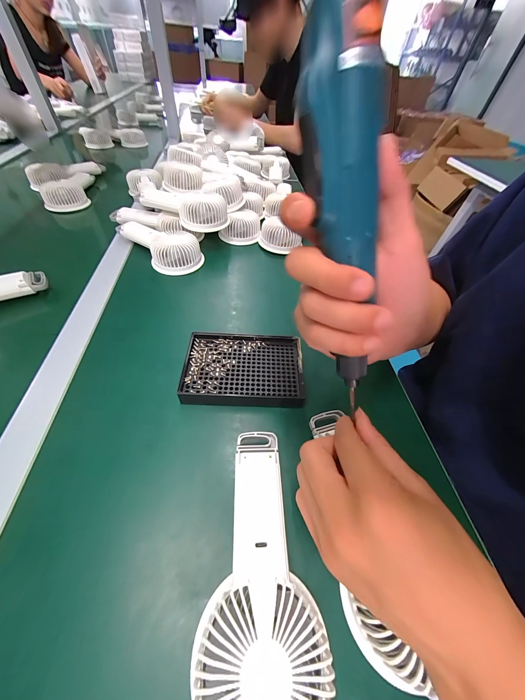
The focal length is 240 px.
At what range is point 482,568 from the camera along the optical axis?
0.121 m

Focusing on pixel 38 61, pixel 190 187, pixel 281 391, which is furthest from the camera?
pixel 38 61

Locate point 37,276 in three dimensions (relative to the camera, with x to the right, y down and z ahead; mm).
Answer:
(-344, -112, 366)

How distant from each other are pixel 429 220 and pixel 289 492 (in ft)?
5.700

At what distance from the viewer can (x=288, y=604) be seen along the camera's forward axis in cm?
15.6

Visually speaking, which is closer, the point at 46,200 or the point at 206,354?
the point at 206,354

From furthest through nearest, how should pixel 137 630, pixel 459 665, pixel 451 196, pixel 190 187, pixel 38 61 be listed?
pixel 451 196, pixel 38 61, pixel 190 187, pixel 137 630, pixel 459 665

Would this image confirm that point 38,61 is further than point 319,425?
Yes

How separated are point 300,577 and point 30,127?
53.93 inches

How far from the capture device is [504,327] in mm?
220

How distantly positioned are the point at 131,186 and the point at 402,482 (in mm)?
759

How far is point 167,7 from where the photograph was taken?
1.461 m

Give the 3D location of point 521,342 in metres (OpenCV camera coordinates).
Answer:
(0.226, -0.006, 0.209)

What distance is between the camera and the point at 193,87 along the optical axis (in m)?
1.805

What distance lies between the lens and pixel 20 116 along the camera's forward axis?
782mm

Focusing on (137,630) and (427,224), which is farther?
(427,224)

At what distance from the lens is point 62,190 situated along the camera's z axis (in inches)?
19.99

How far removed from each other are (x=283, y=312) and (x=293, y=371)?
0.108 meters

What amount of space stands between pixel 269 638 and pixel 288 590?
0.085 feet

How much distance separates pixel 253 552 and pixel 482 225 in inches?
14.43

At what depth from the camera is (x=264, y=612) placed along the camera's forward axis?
0.150m

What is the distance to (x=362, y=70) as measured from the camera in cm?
10.9

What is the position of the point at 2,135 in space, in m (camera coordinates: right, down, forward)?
(-0.789, -0.650, 0.726)
